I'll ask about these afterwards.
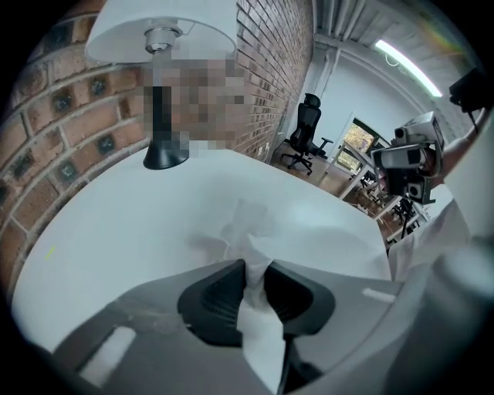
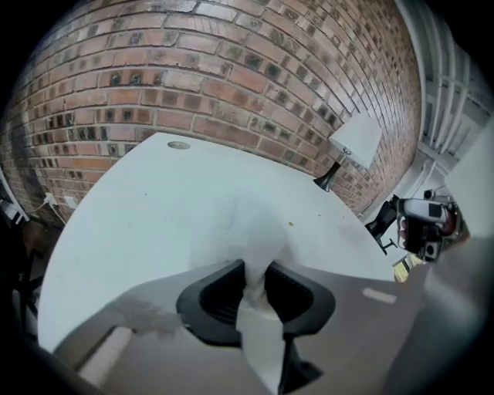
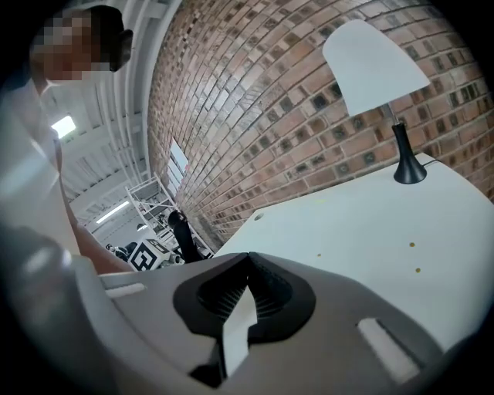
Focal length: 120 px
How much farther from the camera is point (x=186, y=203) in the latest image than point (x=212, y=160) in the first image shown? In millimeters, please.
1323 mm
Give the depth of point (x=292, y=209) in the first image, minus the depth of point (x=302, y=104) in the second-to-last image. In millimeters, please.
-162 mm
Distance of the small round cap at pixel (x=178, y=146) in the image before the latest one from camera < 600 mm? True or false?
true
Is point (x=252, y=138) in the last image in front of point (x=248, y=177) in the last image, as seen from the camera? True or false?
true
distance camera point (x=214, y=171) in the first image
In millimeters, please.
197 mm
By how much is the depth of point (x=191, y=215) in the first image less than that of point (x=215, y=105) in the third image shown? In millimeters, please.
366 mm
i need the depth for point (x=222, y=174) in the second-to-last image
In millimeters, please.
231 mm
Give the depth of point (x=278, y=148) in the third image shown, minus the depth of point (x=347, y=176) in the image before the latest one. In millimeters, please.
-255 mm
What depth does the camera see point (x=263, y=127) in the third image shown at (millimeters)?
438 mm
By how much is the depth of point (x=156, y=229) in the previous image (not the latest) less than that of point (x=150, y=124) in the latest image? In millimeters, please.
1018 mm
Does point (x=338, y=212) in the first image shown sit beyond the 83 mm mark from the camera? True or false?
true
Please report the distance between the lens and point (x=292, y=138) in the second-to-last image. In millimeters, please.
428 mm
